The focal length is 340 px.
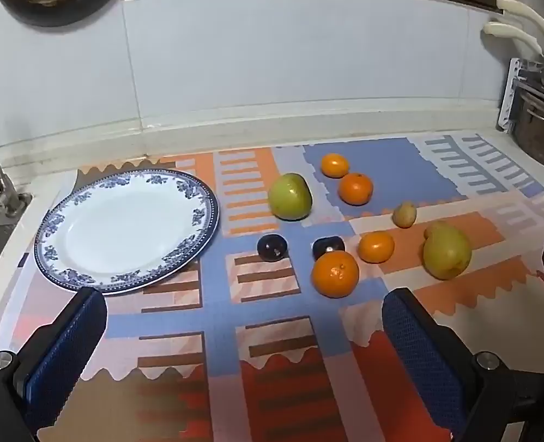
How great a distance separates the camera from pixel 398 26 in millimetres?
452

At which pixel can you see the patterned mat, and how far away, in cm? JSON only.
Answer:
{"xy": [276, 369], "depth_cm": 23.1}

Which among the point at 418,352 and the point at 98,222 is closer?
the point at 418,352

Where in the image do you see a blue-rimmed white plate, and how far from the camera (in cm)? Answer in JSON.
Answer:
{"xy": [127, 231], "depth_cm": 34.9}

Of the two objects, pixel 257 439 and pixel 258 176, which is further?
pixel 258 176

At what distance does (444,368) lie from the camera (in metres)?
0.07

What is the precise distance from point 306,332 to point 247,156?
0.29m

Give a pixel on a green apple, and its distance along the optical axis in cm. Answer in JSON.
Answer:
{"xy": [290, 196], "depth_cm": 34.3}

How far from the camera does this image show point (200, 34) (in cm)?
40.9

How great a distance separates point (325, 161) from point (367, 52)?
0.21m

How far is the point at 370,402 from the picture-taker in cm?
20.6

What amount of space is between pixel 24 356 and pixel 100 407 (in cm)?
18.3

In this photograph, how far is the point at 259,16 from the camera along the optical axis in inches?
16.08

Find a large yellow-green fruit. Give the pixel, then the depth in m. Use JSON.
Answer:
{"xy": [446, 250], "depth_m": 0.275}

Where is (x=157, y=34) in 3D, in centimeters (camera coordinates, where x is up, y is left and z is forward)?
(25.8, 15.6, 39.4)

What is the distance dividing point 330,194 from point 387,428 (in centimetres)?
28.1

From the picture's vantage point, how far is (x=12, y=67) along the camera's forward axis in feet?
1.16

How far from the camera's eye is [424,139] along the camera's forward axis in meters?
0.53

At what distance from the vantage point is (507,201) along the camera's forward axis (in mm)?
392

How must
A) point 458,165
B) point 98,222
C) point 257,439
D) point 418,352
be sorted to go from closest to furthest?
point 418,352 → point 257,439 → point 98,222 → point 458,165

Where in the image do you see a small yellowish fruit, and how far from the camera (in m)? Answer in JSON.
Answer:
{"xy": [404, 215], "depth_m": 0.344}

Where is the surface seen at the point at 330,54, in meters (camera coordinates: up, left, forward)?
(0.254, -0.094, 0.465)
